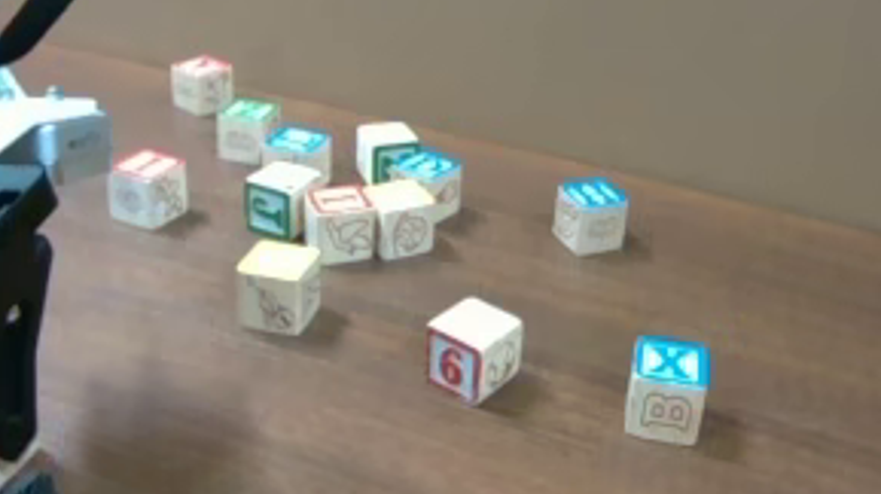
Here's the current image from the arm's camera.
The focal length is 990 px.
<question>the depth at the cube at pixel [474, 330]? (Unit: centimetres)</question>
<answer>41.3 centimetres</answer>
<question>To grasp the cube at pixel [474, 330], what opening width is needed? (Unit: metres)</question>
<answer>0.037 metres</answer>
